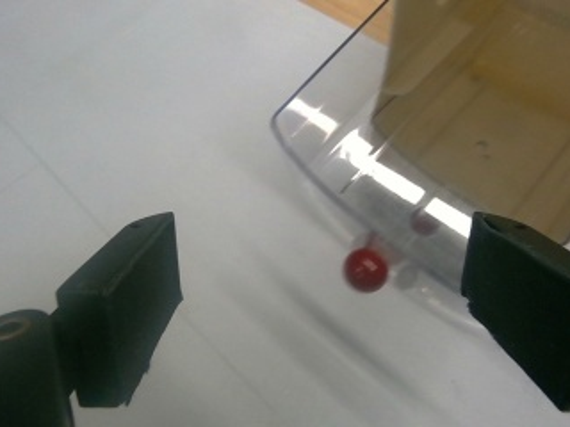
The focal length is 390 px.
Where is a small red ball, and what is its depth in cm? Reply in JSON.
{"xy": [366, 271], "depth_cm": 14.3}
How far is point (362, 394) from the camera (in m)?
0.237
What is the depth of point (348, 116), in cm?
33.6
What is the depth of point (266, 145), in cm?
32.6
